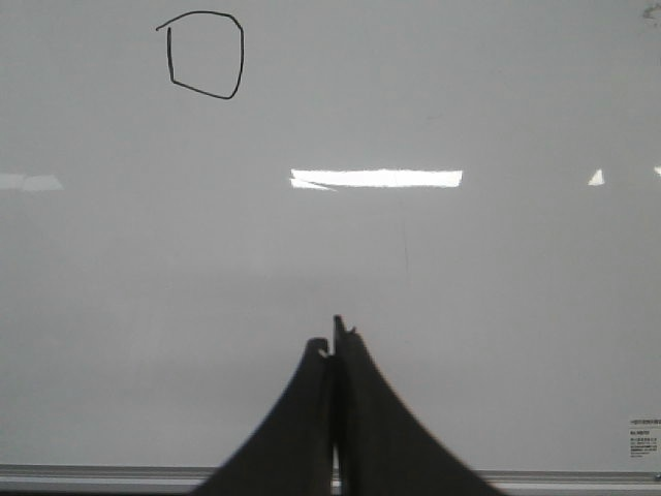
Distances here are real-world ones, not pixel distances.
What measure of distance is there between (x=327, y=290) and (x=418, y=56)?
175 millimetres

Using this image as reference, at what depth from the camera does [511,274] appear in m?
0.357

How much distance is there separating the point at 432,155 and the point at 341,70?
86 mm

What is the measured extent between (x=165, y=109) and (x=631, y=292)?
35.0 centimetres

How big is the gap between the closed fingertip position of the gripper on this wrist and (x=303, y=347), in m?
0.247

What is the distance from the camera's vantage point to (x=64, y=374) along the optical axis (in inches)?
14.24

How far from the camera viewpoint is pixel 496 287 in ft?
1.171

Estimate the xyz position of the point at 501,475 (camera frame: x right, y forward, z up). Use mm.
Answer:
(127, 374, -175)

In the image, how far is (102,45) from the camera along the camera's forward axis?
0.357 meters

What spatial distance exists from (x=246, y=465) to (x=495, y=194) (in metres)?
0.321

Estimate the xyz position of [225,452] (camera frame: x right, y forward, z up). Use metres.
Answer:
(-0.072, 0.364, -0.153)

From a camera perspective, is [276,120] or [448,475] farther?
[276,120]

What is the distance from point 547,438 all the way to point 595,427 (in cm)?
3.5

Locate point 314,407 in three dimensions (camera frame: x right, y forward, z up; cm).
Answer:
(-0.2, 8.3, -2.8)

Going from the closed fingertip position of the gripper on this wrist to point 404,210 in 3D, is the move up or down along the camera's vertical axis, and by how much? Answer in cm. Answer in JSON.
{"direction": "up", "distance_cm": 5.0}

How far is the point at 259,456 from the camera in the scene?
7.0cm

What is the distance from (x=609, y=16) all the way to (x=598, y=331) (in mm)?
219

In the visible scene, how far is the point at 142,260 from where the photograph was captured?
35.7cm

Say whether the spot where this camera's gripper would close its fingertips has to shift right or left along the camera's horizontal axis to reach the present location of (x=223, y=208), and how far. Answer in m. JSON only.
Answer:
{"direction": "left", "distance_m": 0.075}

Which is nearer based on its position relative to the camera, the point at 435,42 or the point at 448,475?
the point at 448,475

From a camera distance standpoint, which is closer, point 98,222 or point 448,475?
point 448,475

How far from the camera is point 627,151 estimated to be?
356 mm

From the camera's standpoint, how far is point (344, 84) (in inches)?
13.96

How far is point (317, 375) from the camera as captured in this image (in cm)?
9.3

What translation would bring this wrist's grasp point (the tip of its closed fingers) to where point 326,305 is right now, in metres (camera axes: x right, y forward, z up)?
(-0.003, 0.240, -0.017)
